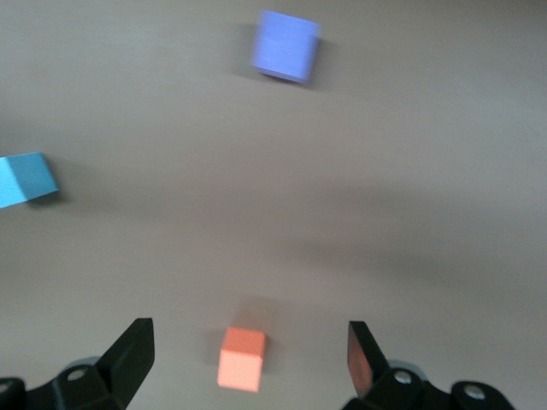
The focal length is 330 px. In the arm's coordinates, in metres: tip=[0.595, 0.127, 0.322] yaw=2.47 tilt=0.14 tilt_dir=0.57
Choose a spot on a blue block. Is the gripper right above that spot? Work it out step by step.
Blue block: pixel (26, 175)
Where the gripper would land: (276, 192)
Offset right in the picture ≈ -0.337 m
Offset up in the picture ≈ 0.034 m
Picture right, in the arm's axes = (cos(yaw), sin(yaw)) = (cos(2.47), sin(2.47)) = (-0.783, 0.622)
Picture up, in the arm's axes = (-sin(yaw), cos(yaw)) = (-0.622, -0.783)
Move = offset right * picture right + offset up * picture up = -0.337 * (-0.783, 0.622) + 0.034 * (-0.622, -0.783) = (0.243, -0.236) m
New position = tip + move = (0.595, 0.127) + (0.243, -0.236) = (0.838, -0.109) m
Distance to move = sqrt(0.243^2 + (-0.236)^2) = 0.339 m
Lined up (within 0.02 m)? 0.339 >= 0.02, so no
